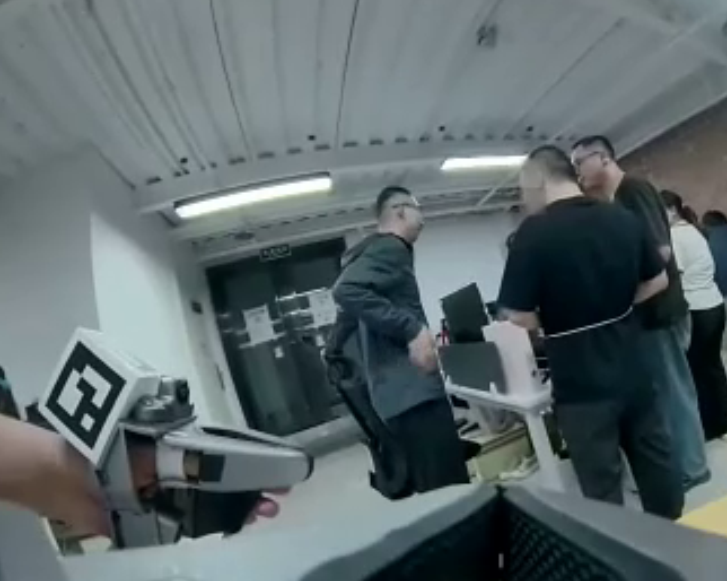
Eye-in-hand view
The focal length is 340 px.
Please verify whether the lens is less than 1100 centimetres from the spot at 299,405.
yes
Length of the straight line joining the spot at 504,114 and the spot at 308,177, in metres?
1.854 metres
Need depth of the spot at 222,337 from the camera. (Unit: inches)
180.4 inches
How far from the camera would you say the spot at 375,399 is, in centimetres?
122.0 centimetres
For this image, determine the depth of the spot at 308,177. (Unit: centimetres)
269.8 centimetres
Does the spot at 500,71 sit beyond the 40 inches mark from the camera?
yes
